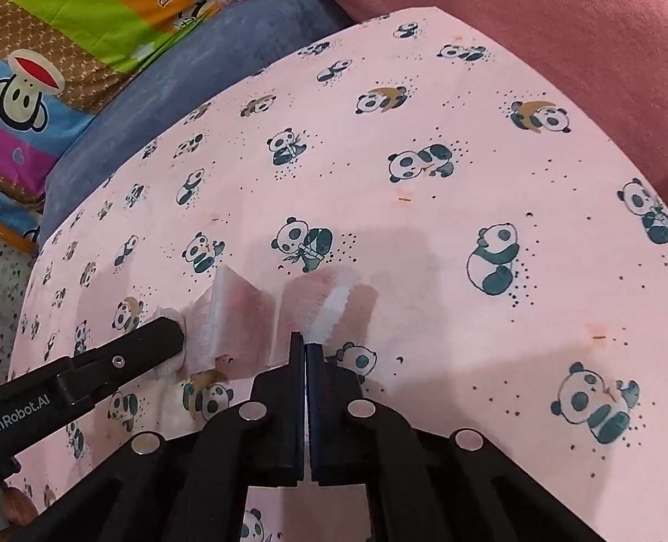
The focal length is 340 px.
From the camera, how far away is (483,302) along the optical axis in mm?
122

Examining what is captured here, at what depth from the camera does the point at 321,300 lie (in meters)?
0.151

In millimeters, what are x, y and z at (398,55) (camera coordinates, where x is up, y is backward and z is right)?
(161, -217, 52)

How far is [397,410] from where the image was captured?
4.61 inches

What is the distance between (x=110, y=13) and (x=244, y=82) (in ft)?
1.987

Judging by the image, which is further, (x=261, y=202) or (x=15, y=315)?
(x=15, y=315)

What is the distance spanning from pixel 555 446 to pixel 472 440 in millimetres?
52

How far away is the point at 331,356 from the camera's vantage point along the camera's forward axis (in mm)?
137

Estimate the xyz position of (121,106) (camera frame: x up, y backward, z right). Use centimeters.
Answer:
(36.1, -57.5, -45.6)

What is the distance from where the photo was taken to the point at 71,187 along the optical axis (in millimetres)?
428

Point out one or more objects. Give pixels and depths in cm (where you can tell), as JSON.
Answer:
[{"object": "striped cartoon pillow", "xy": [27, 3]}, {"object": "bag", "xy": [247, 316], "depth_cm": 14.4}]

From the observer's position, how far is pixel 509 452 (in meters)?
0.093

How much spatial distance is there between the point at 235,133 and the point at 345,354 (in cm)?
20.0

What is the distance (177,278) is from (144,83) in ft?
2.118

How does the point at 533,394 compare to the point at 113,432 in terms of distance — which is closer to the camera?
the point at 533,394

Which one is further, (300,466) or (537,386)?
(537,386)

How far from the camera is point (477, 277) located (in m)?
0.127

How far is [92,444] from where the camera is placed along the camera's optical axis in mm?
168
